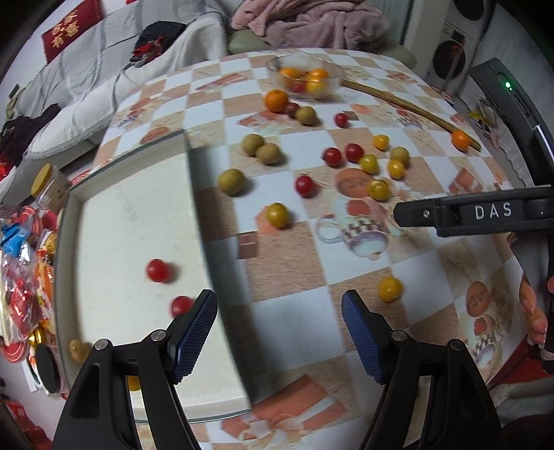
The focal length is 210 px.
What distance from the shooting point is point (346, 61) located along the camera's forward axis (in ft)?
1.21

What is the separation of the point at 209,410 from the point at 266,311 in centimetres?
10.1

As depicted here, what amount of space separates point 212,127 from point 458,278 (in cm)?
36.5

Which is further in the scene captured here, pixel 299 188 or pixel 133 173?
pixel 133 173

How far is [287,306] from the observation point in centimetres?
17.0

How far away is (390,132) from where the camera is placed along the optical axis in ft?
0.85

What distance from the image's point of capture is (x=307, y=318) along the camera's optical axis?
0.17 metres

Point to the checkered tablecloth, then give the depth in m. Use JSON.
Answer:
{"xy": [294, 267], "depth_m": 0.183}

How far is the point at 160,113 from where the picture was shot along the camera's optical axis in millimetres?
293

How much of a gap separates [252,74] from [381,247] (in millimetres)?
392

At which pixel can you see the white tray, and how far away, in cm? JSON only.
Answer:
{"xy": [114, 222], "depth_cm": 20.0}

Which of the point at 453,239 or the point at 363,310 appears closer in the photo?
the point at 363,310

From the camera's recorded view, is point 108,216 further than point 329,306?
Yes

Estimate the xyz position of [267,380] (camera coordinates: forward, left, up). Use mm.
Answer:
(144, 9, -116)

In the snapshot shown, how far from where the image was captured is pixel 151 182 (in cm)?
22.2

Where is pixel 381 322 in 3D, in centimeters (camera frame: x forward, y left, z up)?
(8.1, -4.5, -3.8)

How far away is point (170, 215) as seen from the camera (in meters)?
0.20

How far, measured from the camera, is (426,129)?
0.27 metres

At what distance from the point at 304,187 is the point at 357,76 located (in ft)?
1.16
